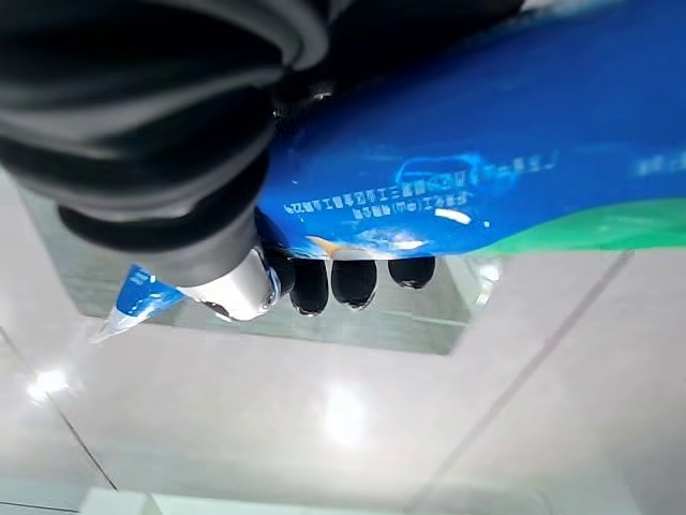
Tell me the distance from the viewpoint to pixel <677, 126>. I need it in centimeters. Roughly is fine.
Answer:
Around 5 cm
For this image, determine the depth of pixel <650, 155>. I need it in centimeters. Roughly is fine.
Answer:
Around 6 cm
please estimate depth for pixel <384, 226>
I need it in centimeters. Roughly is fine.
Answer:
Around 8 cm
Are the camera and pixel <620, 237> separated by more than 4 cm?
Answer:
Yes
